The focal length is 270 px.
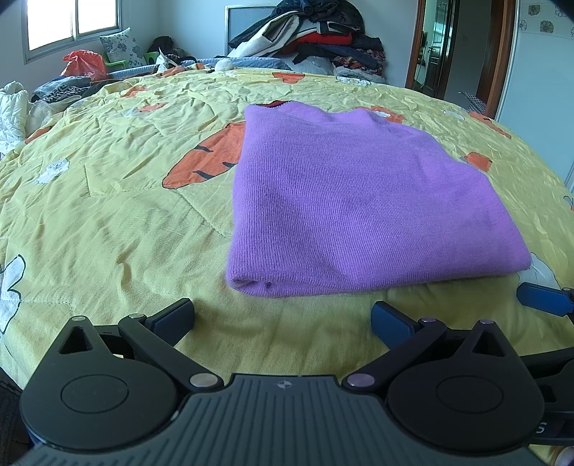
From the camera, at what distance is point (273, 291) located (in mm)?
150

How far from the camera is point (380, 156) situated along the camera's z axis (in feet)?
0.745

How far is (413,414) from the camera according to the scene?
0.042 metres

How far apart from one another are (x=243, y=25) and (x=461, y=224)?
2776mm

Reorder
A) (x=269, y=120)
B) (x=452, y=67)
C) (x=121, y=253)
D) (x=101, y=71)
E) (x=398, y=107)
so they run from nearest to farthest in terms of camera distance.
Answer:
(x=121, y=253) → (x=269, y=120) → (x=398, y=107) → (x=101, y=71) → (x=452, y=67)

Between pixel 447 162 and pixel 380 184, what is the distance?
0.298ft

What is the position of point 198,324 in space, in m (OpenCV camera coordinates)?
(-0.047, 0.047, 0.139)

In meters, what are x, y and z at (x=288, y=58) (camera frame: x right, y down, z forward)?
(0.046, -1.372, 1.688)

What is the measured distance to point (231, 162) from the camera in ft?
0.883

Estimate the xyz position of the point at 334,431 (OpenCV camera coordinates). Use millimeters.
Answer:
(10, 38, 42)

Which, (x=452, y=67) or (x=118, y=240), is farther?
(x=452, y=67)

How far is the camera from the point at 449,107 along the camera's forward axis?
581 mm

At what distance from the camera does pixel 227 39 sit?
207.7 cm

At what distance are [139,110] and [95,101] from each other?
0.254 meters

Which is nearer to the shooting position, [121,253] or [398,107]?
[121,253]

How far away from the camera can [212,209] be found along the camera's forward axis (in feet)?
0.689

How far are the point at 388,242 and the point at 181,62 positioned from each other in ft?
4.242

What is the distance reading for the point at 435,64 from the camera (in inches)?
117.25

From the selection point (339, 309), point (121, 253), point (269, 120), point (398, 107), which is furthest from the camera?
point (398, 107)

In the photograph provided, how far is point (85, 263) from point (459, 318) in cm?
26.9

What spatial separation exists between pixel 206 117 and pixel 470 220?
376 mm

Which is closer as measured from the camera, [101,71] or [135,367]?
[135,367]

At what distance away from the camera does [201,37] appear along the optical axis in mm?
2130
